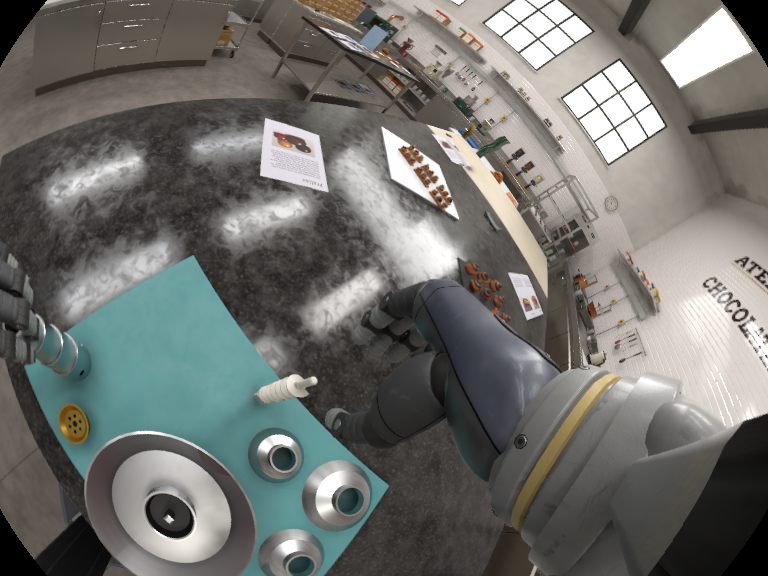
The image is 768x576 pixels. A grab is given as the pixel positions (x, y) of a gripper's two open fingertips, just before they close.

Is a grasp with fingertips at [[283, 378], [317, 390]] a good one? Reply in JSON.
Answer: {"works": true}

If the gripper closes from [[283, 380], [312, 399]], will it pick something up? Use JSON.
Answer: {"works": true}

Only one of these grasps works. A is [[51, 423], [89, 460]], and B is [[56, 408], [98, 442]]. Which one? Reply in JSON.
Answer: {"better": "B", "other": "slips"}

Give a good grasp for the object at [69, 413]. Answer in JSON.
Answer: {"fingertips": [[73, 397], [83, 450]]}

